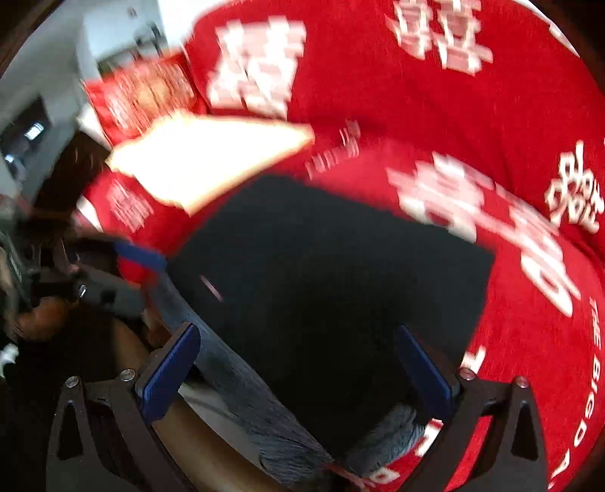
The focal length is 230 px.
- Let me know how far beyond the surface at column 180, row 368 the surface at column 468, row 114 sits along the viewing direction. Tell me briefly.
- Roughly 21.0 cm.
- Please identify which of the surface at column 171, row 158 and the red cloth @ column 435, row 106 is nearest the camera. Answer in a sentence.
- The red cloth @ column 435, row 106 sits closer.
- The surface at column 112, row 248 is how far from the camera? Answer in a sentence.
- The camera is 17.3 cm from the surface at column 112, row 248.
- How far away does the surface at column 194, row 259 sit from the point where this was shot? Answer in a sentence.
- It's 22.3 cm away.
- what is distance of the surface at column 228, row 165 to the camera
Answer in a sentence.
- It's 41.9 cm away.
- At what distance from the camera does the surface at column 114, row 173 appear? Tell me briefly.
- Maybe 50.7 cm.
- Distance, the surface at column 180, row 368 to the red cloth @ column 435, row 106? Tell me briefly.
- Roughly 53.6 cm.
